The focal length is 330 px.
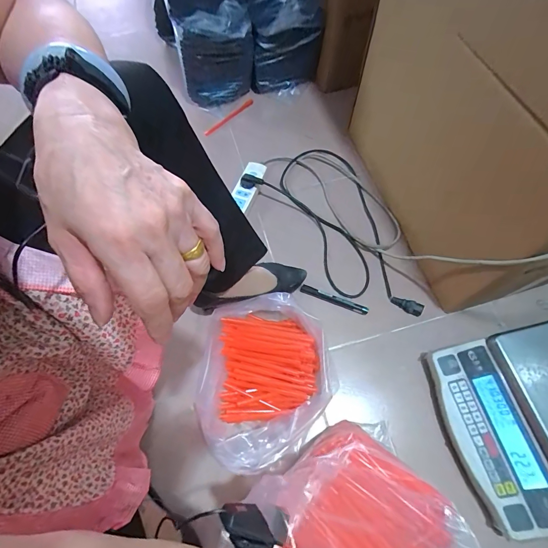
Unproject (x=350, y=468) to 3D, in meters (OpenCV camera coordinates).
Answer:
(0.107, 0.273, 0.462)

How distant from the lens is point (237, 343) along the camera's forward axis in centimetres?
61.6

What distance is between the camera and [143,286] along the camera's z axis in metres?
0.18

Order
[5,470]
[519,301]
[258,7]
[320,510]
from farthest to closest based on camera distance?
[258,7] > [519,301] > [320,510] > [5,470]

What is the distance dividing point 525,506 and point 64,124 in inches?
28.41

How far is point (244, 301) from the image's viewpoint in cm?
62.4

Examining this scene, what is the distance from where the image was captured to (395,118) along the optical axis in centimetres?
122.1

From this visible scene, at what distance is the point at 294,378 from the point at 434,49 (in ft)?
2.81

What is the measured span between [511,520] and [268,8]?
3.694 feet

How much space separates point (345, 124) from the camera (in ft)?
4.06

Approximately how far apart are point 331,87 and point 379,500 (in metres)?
1.18

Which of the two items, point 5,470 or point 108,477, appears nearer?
point 5,470

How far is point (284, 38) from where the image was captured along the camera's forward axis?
847 mm

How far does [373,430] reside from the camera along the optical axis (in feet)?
1.93

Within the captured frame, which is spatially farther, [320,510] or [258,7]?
[258,7]

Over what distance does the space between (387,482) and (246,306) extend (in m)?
0.35

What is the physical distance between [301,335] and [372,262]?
0.826 feet

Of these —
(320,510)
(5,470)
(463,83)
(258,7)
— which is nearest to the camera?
(5,470)

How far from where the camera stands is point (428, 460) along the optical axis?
574 mm

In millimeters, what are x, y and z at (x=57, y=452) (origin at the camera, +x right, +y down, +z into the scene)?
(-260, 214, 395)

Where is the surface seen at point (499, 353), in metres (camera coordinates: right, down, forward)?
(0.377, 0.134, 0.551)

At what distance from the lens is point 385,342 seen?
0.65 m

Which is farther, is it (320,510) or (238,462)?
(238,462)
